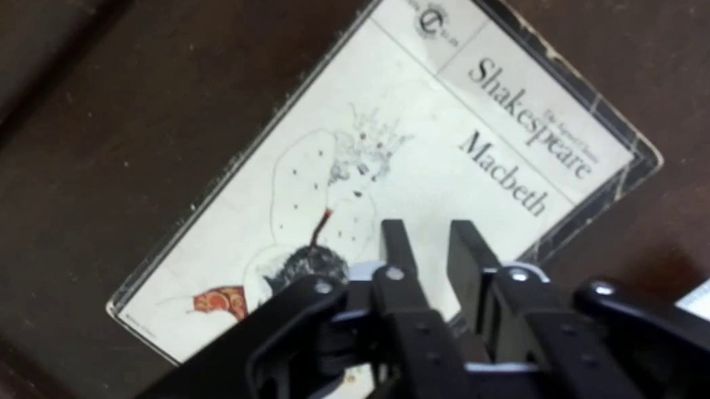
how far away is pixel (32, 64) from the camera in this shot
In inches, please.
It's 6.7in away.

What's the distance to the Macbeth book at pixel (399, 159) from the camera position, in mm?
177mm.

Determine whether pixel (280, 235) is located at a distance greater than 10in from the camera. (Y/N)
N

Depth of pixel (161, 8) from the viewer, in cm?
17.5cm from the camera.

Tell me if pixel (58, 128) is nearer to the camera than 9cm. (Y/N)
N

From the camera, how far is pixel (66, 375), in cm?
Approximately 21.6cm.

